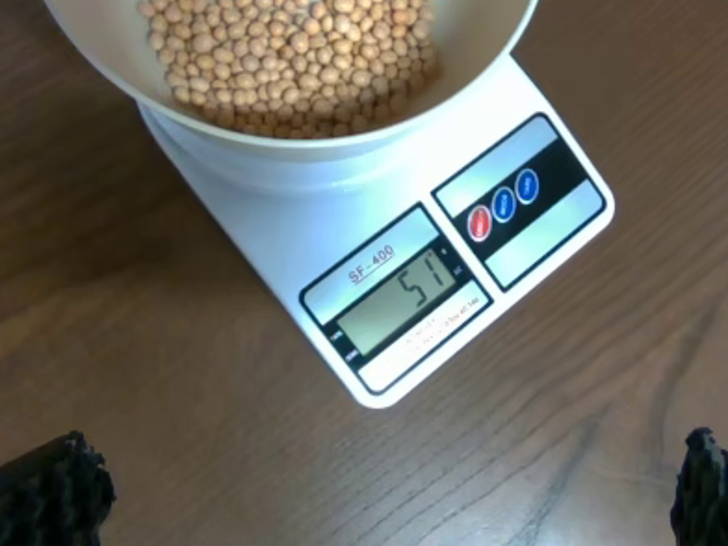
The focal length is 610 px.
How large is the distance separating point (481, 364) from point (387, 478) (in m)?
0.07

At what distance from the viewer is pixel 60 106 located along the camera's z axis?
278 mm

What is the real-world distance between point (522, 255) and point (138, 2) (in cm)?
18.8

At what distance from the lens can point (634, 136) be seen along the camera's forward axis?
0.30 m

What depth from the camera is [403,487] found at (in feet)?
0.86

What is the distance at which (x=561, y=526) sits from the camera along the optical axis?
0.27 meters

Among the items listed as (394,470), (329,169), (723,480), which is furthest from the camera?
(394,470)

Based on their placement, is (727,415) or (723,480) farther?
(727,415)

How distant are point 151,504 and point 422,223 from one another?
163 mm

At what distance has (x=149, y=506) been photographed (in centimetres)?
25.4

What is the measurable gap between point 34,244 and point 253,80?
121mm

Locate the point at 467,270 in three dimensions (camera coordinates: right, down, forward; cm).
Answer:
(4.6, -0.1, 26.4)

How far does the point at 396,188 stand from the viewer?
0.26 m

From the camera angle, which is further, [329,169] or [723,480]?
[329,169]

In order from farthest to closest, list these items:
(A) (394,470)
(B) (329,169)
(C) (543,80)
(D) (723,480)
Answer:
(C) (543,80)
(A) (394,470)
(B) (329,169)
(D) (723,480)

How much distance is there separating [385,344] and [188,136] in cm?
11.5

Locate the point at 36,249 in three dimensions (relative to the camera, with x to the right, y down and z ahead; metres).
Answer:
(-0.141, -0.010, 0.267)

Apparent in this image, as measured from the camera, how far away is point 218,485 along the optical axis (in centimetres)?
25.7

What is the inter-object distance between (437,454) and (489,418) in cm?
2.8

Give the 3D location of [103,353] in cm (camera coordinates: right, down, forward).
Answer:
(-11.1, 3.4, 26.2)

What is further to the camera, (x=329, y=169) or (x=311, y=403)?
(x=311, y=403)

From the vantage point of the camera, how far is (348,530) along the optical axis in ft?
0.85

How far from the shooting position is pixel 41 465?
0.278 feet
